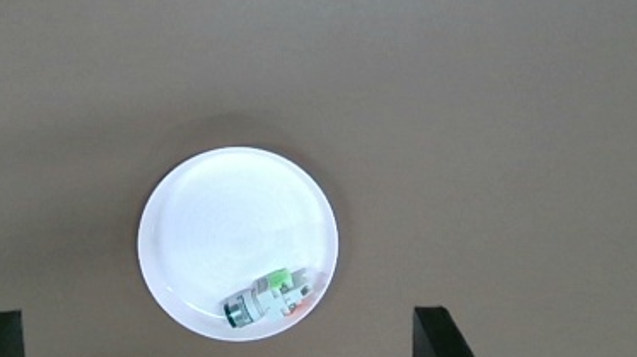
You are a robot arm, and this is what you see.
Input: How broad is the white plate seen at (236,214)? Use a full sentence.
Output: The white plate seen at (236,214) is roughly 18.4 centimetres across.
